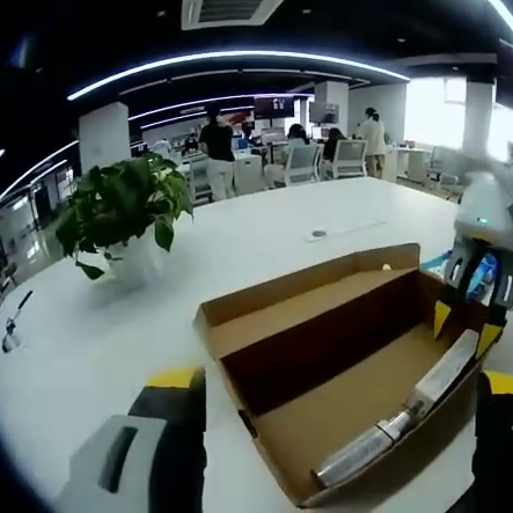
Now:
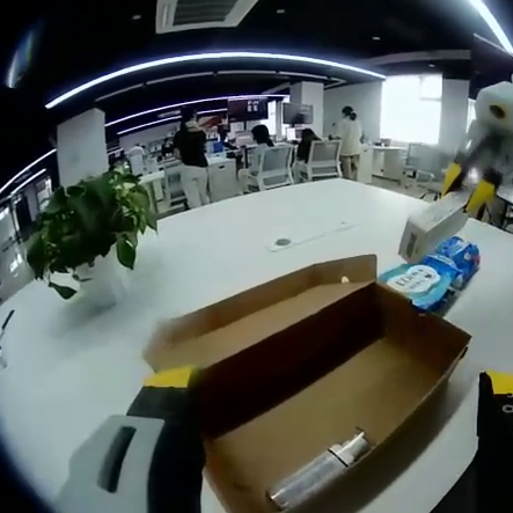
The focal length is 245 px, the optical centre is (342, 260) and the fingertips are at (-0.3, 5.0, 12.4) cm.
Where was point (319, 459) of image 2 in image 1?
[367, 434]
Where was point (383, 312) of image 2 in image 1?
[425, 298]
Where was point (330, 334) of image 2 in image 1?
[376, 315]
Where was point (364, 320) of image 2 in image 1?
[406, 305]
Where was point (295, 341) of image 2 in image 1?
[340, 322]
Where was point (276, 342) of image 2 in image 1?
[321, 322]
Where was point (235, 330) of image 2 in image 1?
[279, 310]
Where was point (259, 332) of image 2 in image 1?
[305, 313]
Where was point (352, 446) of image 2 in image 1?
[398, 422]
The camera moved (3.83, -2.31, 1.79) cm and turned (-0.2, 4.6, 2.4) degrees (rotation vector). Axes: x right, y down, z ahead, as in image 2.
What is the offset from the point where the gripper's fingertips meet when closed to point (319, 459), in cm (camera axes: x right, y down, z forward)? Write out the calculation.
Same point in image 1: (367, 434)
Lens distortion: too large to triangulate
Depth by eye ~ 17.5 cm
Right of the camera ~ -2.2 cm
Down from the camera ~ 18.8 cm
Offset = (right, down, depth) - fingertips = (-2.2, 18.8, 17.5) - (-0.3, 5.0, 12.4) = (-1.9, 13.8, 5.1) cm
Is that point where the fingertips would close? no
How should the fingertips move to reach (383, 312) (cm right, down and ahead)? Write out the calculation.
Same point in image 1: (425, 298)
Lens distortion: too large to triangulate
Depth by eye ~ 33.9 cm
Right of the camera ~ 5.8 cm
Down from the camera ~ 7.3 cm
Offset = (right, down, depth) - fingertips = (5.8, 7.3, 33.9) - (-0.3, 5.0, 12.4) = (6.1, 2.3, 21.5) cm
Is that point where the fingertips would close? no
